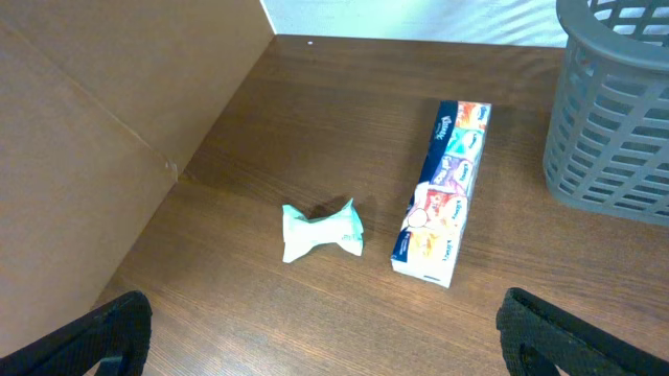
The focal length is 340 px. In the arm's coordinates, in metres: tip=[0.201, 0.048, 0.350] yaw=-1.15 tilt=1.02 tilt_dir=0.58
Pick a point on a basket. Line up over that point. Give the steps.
Basket: pixel (607, 141)
Where the gripper would land: (411, 373)
Gap right in the picture ~ 0.202 m
Gap up in the picture ~ 0.175 m
Picture right, in the arm's axes = (cos(yaw), sin(yaw)) = (cos(-1.15), sin(-1.15)) = (0.408, -0.913)
Picture up, in the arm's axes = (-sin(yaw), cos(yaw)) = (0.913, 0.408)
Move = gap right * picture right + gap up * picture up = 0.202 * (0.408, -0.913) + 0.175 * (0.913, 0.408) = (0.242, -0.113) m
Target = tip + move = (0.201, 0.048) + (0.242, -0.113) = (0.443, -0.065) m
Distance to move = sqrt(0.242**2 + (-0.113)**2) = 0.267 m
Lined up to begin with (within 0.02 m)? 0.267 >= 0.02, so no
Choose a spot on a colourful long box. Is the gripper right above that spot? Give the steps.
Colourful long box: pixel (423, 257)
Where the gripper would land: (411, 373)
Gap right in the picture ~ 0.030 m
Gap up in the picture ~ 0.120 m
Picture right, in the arm's axes = (cos(yaw), sin(yaw)) = (cos(-1.15), sin(-1.15)) = (0.408, -0.913)
Picture up, in the arm's axes = (-sin(yaw), cos(yaw)) = (0.913, 0.408)
Move = gap right * picture right + gap up * picture up = 0.030 * (0.408, -0.913) + 0.120 * (0.913, 0.408) = (0.122, 0.022) m
Target = tip + move = (0.201, 0.048) + (0.122, 0.022) = (0.323, 0.070) m
Distance to move = sqrt(0.122**2 + 0.022**2) = 0.124 m
Lined up (within 0.02 m)? 0.124 >= 0.02, so no
